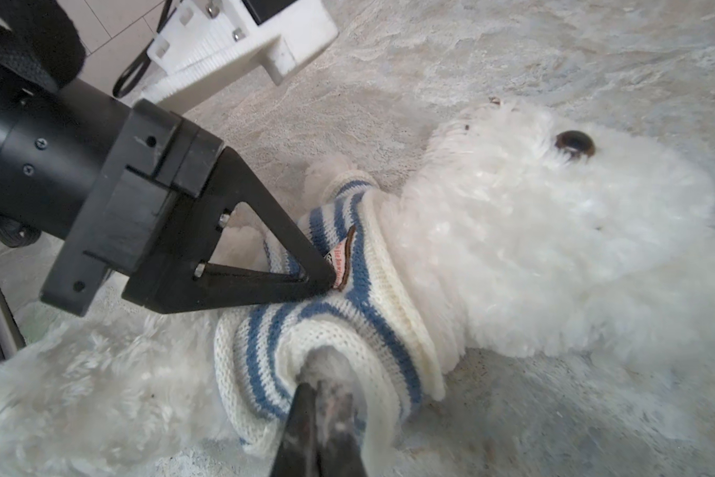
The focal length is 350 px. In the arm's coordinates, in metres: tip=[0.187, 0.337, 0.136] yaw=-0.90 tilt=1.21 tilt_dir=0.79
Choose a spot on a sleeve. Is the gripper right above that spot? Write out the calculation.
Sleeve: at (341, 340)
Where the gripper would land: (377, 467)
Offset right in the picture ≈ 0.006 m (measured in the arm's xy plane; from this camera angle, the point appears left of the landing spot)
Offset up in the picture ≈ 0.025 m
Picture right, in the arm's axes = (cos(yaw), sin(yaw)) = (cos(-0.90), sin(-0.90)) = (0.622, -0.783)
Picture up, in the arm's axes = (-sin(yaw), cos(yaw)) = (0.783, 0.622)
Move = offset right × picture right + offset up × picture up = 0.006 × (0.622, -0.783) + 0.025 × (0.783, 0.622) = (0.023, 0.011) m
Target = tip + move = (0.187, 0.337) + (0.023, 0.011) = (0.210, 0.348) m
Length of the move = √(0.023² + 0.011²) = 0.025 m
Lined up (within 0.02 m)? 0.025 ≥ 0.02, so no
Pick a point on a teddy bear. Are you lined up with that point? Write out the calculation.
Teddy bear: at (534, 253)
Where the gripper would land: (377, 467)
Offset right in the picture ≈ 0.083 m
Offset up in the picture ≈ 0.054 m
Picture right, in the arm's axes = (cos(yaw), sin(yaw)) = (cos(-0.90), sin(-0.90)) = (0.622, -0.783)
Picture up, in the arm's axes = (-sin(yaw), cos(yaw)) = (0.783, 0.622)
Move = offset right × picture right + offset up × picture up = 0.083 × (0.622, -0.783) + 0.054 × (0.783, 0.622) = (0.094, -0.031) m
Target = tip + move = (0.187, 0.337) + (0.094, -0.031) = (0.281, 0.306) m
Length of the move = √(0.094² + (-0.031)²) = 0.099 m
Lined up (within 0.02 m)? 0.099 ≥ 0.02, so no
